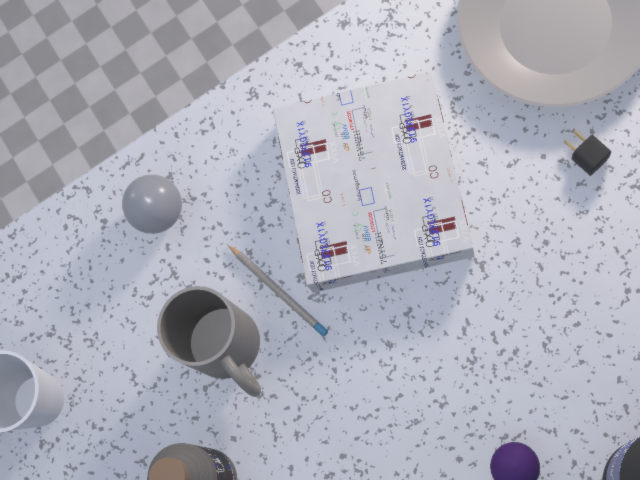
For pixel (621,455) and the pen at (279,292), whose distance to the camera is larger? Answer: pen at (279,292)
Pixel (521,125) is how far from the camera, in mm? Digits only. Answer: 1057
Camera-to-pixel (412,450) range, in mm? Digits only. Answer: 1004
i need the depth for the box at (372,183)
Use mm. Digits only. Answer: 1027
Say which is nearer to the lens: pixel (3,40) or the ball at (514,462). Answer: ball at (514,462)
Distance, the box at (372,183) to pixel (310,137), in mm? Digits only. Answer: 75
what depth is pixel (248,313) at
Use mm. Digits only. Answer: 1057
